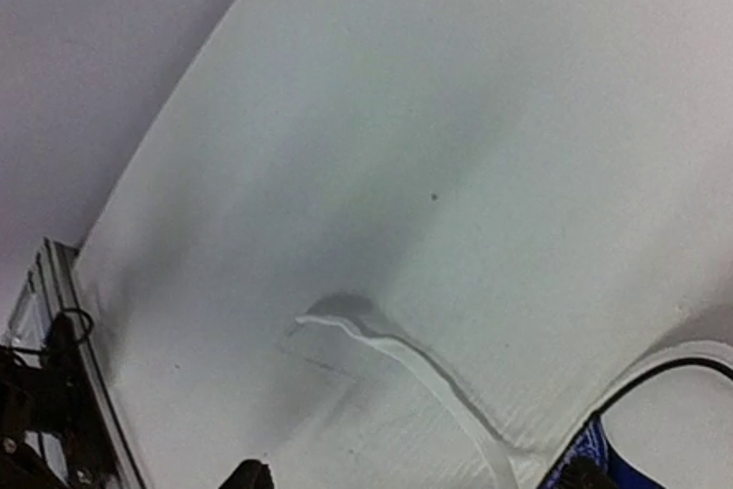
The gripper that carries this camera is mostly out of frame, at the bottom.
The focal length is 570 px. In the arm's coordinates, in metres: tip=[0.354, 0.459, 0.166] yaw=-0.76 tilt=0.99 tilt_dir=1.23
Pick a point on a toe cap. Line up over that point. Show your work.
Toe cap: at (702, 433)
Spot straight below the gripper: (600, 444)
Gap right in the picture ≈ 0.040 m
Gap up in the picture ≈ 0.000 m
Picture right, in the arm's axes = (cos(yaw), sin(yaw)) = (cos(-0.76), sin(-0.76)) = (0.725, -0.689)
Picture up, in the arm's axes = (-sin(yaw), cos(yaw)) = (0.689, 0.725)
Move = gap right × picture right + gap up × picture up = 0.040 × (0.725, -0.689) + 0.000 × (0.689, 0.725) = (0.029, -0.028) m
Target = tip + move = (0.354, 0.459) + (0.029, -0.028) = (0.383, 0.431) m
Distance to move = √(0.029² + (-0.028)²) = 0.040 m
Lined up already (within 0.02 m)? 0.040 ≥ 0.02, so no
